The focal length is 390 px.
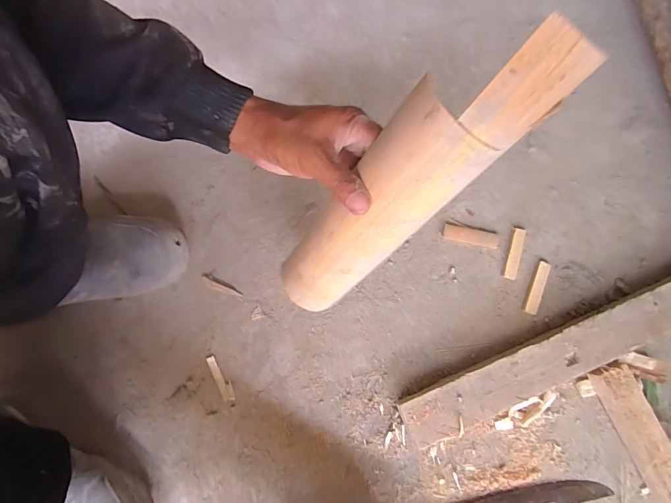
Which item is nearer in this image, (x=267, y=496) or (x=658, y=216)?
(x=267, y=496)

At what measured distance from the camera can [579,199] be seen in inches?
21.10

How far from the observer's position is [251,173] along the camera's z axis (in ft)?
1.801

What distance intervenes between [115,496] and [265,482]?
162 mm

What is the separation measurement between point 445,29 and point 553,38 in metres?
0.429

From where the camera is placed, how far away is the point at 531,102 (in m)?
0.243

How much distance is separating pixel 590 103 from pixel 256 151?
1.693 ft

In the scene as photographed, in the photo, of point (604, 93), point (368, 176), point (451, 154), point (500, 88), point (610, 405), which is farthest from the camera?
point (604, 93)

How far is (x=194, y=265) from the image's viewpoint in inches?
20.13

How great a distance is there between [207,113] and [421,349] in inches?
14.43

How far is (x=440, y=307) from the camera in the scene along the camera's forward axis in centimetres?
50.7

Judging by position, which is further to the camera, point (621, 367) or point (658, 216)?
point (658, 216)

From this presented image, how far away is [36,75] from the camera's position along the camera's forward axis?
212 millimetres

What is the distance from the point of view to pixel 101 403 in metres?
0.473

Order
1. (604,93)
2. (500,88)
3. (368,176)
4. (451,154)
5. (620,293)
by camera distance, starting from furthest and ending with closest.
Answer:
(604,93) → (620,293) → (368,176) → (451,154) → (500,88)

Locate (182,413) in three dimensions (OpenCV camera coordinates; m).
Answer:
(-0.188, 0.198, 0.475)

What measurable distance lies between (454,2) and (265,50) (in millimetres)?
301

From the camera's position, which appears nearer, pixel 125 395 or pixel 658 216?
pixel 125 395

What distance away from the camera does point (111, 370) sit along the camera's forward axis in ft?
1.584

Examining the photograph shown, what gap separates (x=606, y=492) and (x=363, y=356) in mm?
323

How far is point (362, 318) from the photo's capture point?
0.502 m

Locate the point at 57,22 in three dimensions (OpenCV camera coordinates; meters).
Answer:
(-0.196, -0.162, 0.273)

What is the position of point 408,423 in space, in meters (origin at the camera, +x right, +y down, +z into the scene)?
(0.084, 0.197, 0.444)
